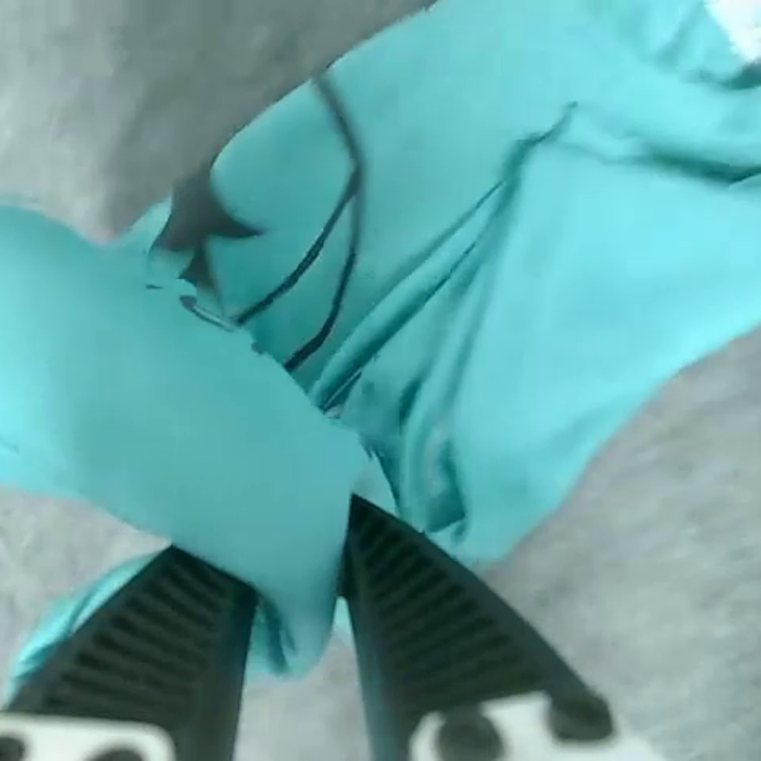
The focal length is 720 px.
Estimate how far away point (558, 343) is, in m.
0.172
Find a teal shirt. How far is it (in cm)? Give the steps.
Position in the image: (508, 268)
Opposite edges: (312, 78), (490, 560)
Size in the image = √((490 - 312)² + (560 - 78)²) = 514 px
True size ≈ 13.0 cm
Distance = focal length · true size / size in the image = 720 · 13.0 / 514 = 18.2 cm
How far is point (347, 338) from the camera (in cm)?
17.7
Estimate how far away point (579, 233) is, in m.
0.169
